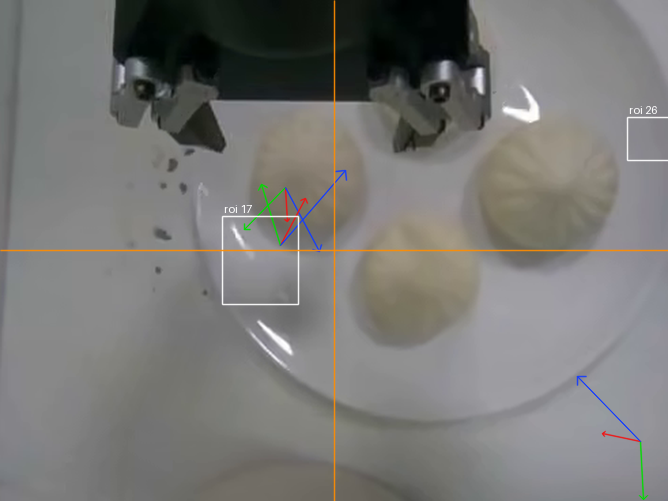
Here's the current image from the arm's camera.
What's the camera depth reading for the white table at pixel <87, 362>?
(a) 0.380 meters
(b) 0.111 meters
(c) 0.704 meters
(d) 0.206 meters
a
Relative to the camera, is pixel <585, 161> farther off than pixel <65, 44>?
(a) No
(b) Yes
a
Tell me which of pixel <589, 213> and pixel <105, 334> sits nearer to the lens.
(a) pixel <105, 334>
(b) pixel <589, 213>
b
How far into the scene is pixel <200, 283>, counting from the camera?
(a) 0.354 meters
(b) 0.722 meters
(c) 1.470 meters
a
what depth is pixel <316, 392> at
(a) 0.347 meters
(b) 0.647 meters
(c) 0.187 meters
a
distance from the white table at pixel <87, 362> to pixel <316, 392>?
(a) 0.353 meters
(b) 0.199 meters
b
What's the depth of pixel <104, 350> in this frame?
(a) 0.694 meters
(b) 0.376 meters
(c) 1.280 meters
b
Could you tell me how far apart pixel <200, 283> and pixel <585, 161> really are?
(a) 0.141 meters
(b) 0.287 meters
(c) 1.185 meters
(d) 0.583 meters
b
